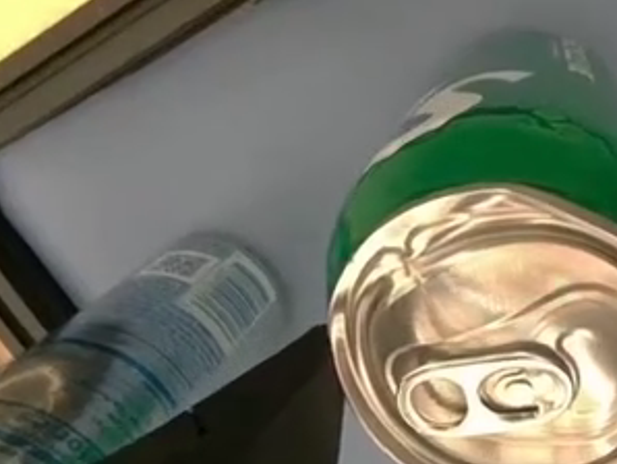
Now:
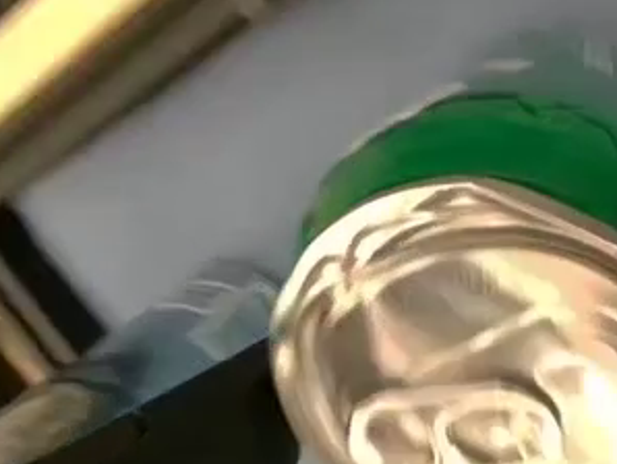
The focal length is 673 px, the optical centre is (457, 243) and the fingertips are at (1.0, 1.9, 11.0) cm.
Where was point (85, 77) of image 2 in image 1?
[74, 43]
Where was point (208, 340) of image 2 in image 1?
[191, 307]
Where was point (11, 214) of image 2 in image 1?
out of view
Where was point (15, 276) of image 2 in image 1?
out of view
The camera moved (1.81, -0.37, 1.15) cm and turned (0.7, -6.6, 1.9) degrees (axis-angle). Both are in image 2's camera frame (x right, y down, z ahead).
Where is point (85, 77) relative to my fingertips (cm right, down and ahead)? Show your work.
In image 1: (74, 43)
Lens distortion: small
Without the rotation = (74, 43) rotated by (-0.7, 6.6, -1.9) degrees = (166, 74)
Shift in x = 166 - 85 = 81 px
Pixels from centre = 166 - 457 = -291 px
Depth = (focal length * move right - pixels from centre * move ahead) / shift = (673 * 1.81 - (-291) * 1.15) / 81 = (1218.13 - (-334.65)) / 81 = 1552.78 / 81 = 19.2 cm
Right of the camera = (x - centre x) * depth / focal length = (85 - 457) * 19.2 / 673 = -10.6 cm
Down from the camera = (y - centre y) * depth / focal length = (77 - 243) * 19.2 / 673 = -4.7 cm
From the fingertips = (right, down, depth) - fingertips = (-10.6, -4.7, 19.2) - (1.0, 1.9, 11.0) = (-11.6, -6.6, 8.2) cm
Between the fingers? no
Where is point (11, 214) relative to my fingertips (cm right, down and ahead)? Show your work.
In image 1: out of view, so can't triangulate
Estimated depth ~ 22.8 cm
Right of the camera ~ -15.3 cm
Down from the camera ~ -1.0 cm
From the fingertips = (right, down, depth) - fingertips = (-15.3, -1.0, 22.8) - (1.0, 1.9, 11.0) = (-16.3, -2.9, 11.8) cm
Between the fingers? no
